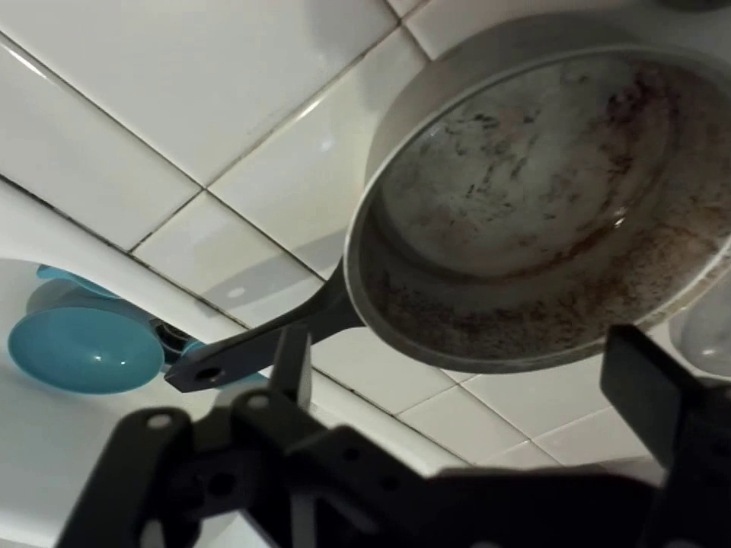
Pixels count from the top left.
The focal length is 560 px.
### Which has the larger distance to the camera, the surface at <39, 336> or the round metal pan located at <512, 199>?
surface at <39, 336>

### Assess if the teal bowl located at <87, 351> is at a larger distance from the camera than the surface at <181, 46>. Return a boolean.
true

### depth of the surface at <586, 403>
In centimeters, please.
41.3

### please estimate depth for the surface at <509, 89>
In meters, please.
0.231

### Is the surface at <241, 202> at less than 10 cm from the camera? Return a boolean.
false

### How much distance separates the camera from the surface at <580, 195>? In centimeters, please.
27.2

